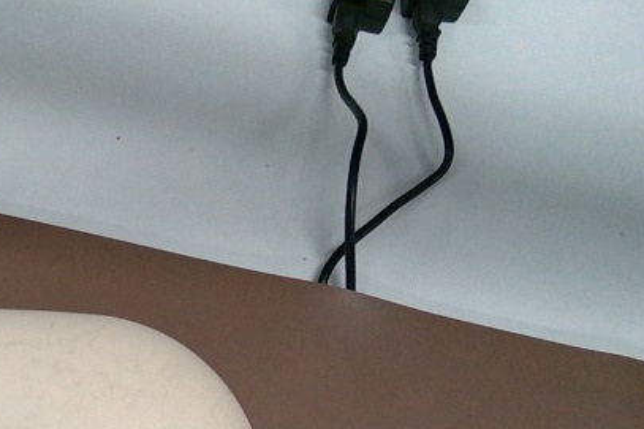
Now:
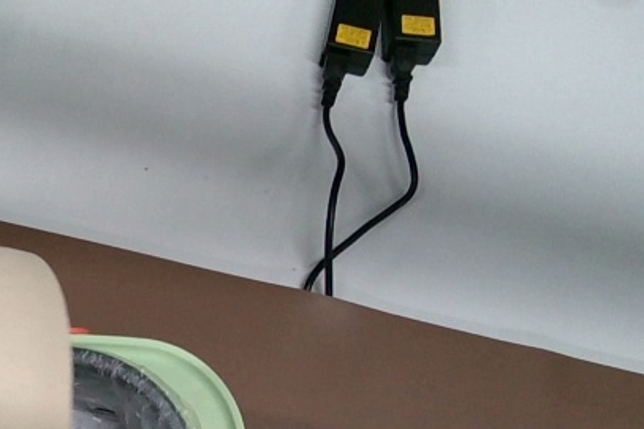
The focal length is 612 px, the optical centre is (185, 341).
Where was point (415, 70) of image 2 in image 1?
[442, 26]
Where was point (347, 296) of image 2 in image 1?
[373, 291]
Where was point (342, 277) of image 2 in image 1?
[366, 268]
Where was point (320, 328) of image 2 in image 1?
[341, 331]
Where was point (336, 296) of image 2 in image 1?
[359, 291]
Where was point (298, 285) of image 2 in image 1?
[311, 278]
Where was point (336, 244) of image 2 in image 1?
[357, 228]
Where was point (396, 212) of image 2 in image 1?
[428, 190]
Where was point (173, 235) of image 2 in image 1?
[152, 217]
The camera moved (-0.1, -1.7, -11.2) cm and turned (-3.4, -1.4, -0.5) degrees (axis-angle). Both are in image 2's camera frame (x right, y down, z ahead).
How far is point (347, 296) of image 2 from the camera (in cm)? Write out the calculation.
Match in image 1: (373, 291)
Lens distortion: small
Without the rotation = (373, 291) rotated by (3.4, 1.4, 0.5) degrees = (391, 255)
Disparity in x = 391 - 347 = 44 px
Pixels from centre = 391 - 185 = 206 px
Depth = (focal length * move right - pixels from centre * move ahead) / disparity = (612 * (-0.1) - 206 * (-11.2)) / 44 = (-61.2 - (-2307.2)) / 44 = 2246 / 44 = 51.0 cm
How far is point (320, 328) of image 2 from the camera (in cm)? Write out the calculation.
Match in image 1: (341, 331)
Lens distortion: small
Without the rotation = (341, 331) rotated by (3.4, 1.4, 0.5) degrees = (358, 296)
Disparity in x = 358 - 320 = 38 px
Pixels from centre = 358 - 185 = 173 px
Depth = (focal length * move right - pixels from centre * move ahead) / disparity = (612 * (-0.1) - 173 * (-11.2)) / 38 = (-61.2 - (-1937.6)) / 38 = 1876.4 / 38 = 49.4 cm
